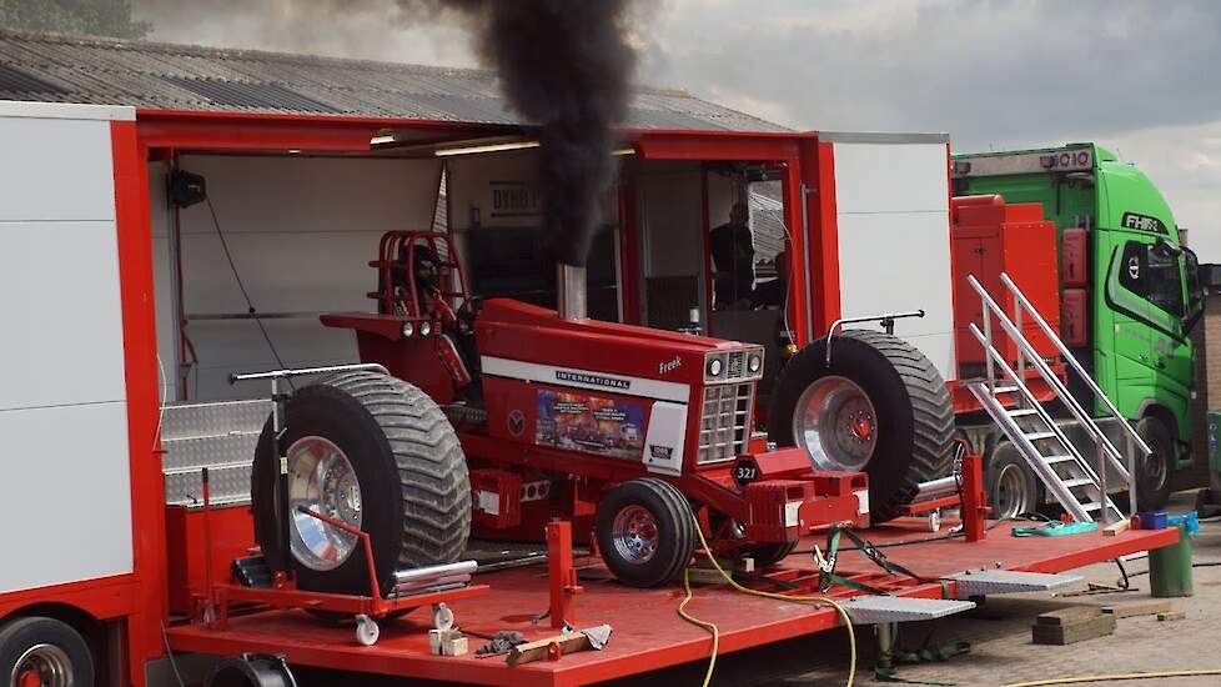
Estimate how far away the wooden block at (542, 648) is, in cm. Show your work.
Edge pixels: (504, 660), (589, 640)
True size ≈ 35.6 cm
Size in the image = sqrt((589 - 504)^2 + (660 - 640)^2) = 87 px
Focal length ≈ 1870 px
Depth = focal length * true size / size in the image = 1870 * 35.6 / 87 = 765.2 cm
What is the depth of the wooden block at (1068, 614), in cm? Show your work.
Edge pixels: (1036, 622), (1103, 610)
True size ≈ 37.5 cm
Size in the image = sqrt((1103 - 1036)^2 + (622 - 610)^2) = 68 px
Depth = focal length * true size / size in the image = 1870 * 37.5 / 68 = 1031.2 cm
